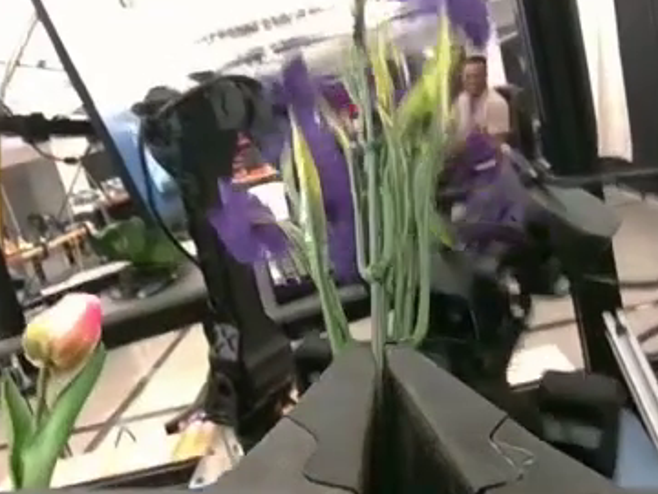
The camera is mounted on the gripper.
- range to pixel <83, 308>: 306 millimeters.
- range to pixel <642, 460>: 502 millimeters.
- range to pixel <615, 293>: 556 millimeters.
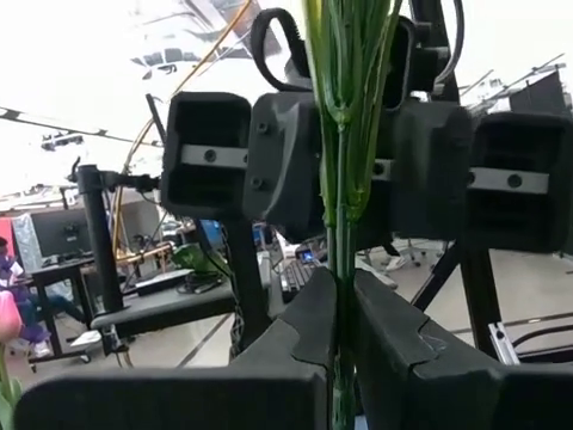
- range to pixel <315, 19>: 104 millimeters.
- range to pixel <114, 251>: 1066 millimeters.
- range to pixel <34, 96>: 3895 millimeters.
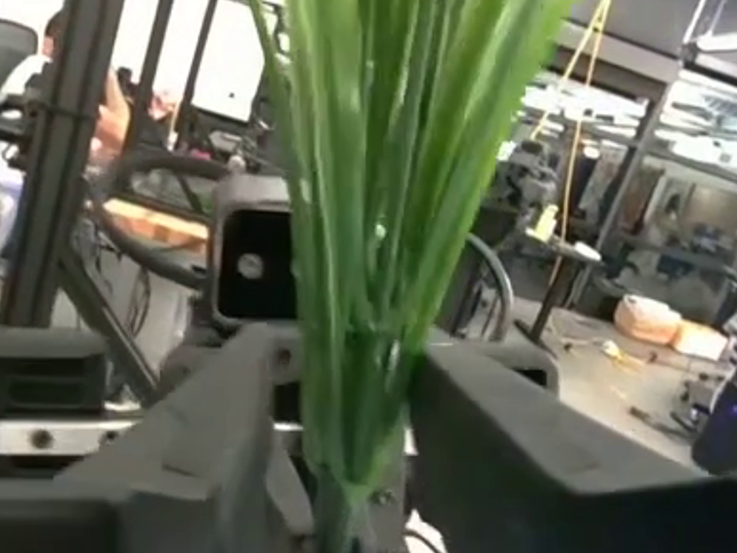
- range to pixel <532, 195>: 506 millimeters.
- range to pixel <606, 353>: 5014 millimeters.
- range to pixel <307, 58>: 87 millimeters.
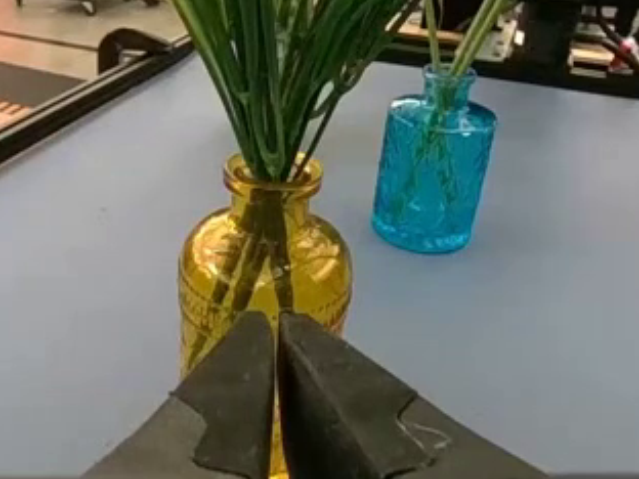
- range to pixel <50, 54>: 3202 millimeters.
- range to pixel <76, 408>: 286 millimeters.
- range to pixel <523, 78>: 717 millimeters.
